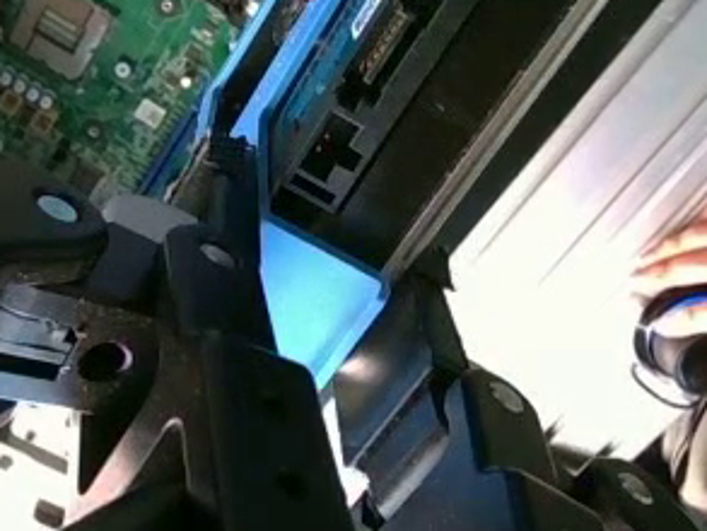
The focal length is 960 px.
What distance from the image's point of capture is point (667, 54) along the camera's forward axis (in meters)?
0.496

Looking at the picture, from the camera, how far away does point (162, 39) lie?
458mm

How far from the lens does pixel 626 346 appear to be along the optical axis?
0.579 meters

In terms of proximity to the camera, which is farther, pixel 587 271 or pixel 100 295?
pixel 587 271

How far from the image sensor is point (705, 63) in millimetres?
499

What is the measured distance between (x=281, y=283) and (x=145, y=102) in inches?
13.57

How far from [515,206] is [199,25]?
19.6 centimetres

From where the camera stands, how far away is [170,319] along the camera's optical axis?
103mm

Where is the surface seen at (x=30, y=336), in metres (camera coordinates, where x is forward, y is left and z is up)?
(0.103, 0.036, -0.008)

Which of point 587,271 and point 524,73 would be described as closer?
point 524,73

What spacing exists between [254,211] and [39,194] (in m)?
0.035

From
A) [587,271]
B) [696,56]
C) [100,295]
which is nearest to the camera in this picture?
[100,295]

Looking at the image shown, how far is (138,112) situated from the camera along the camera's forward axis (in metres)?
0.473

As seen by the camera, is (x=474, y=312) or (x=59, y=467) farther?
(x=474, y=312)

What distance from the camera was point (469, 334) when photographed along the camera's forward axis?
56.9 cm

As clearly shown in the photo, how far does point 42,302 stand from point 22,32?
0.387m

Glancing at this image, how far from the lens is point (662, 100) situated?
1.665 feet

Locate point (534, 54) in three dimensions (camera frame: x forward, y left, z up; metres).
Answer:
(0.144, -0.026, 0.031)

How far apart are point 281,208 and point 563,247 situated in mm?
412

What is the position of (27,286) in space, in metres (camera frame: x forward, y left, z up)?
(0.099, 0.035, -0.002)

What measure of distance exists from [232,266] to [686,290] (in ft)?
1.504

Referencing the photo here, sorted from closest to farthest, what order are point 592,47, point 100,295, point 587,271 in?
point 100,295
point 592,47
point 587,271

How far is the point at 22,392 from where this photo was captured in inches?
4.10
